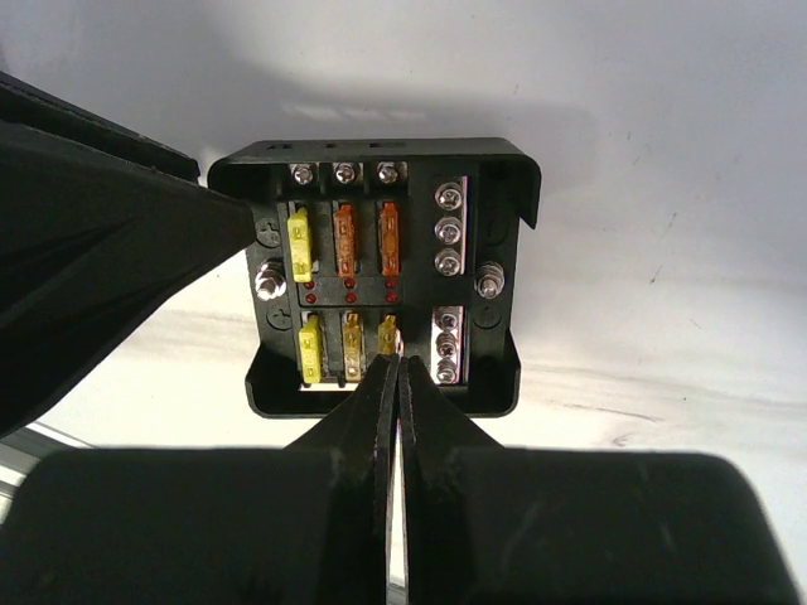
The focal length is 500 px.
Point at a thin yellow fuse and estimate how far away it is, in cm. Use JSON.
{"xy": [309, 333], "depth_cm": 15.0}
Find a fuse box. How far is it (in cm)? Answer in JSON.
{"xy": [382, 252], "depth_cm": 14.1}
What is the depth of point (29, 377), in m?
0.096
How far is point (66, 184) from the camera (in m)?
0.084
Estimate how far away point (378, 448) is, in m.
0.079
